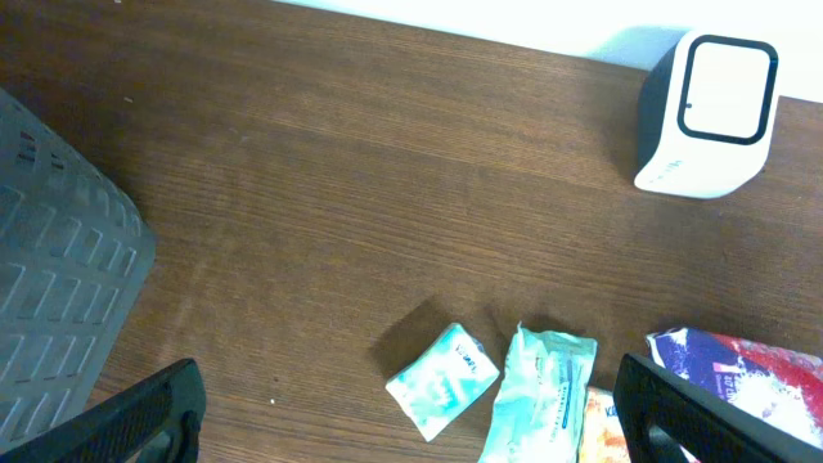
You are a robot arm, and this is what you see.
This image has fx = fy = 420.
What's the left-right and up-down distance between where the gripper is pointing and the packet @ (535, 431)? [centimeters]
right: 9.0 centimetres, down: 18.9 centimetres
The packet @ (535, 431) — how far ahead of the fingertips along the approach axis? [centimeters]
13.6 centimetres
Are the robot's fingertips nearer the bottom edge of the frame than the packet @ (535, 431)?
no
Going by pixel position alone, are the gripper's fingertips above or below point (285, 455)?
above
